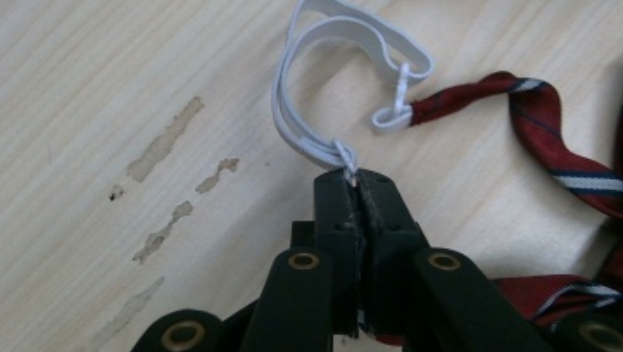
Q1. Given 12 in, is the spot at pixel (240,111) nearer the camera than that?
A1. yes

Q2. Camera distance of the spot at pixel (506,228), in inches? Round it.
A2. 5 in

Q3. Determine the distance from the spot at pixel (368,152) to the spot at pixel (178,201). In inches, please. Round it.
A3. 3 in

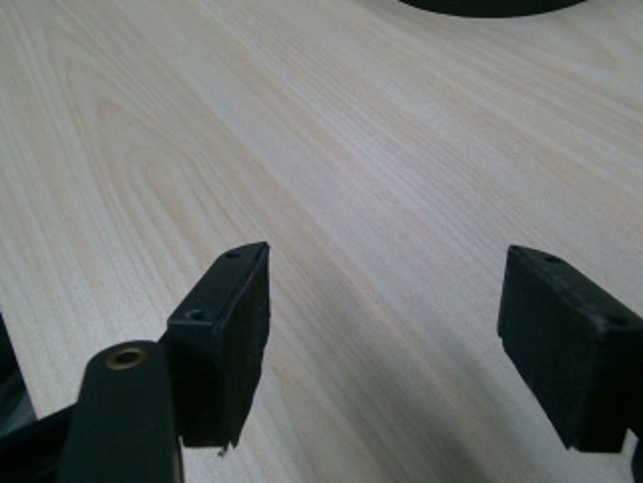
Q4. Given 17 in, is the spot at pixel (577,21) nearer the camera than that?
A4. yes

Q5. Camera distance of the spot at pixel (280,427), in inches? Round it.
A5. 5 in

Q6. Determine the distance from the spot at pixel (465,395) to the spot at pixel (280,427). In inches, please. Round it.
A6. 2 in

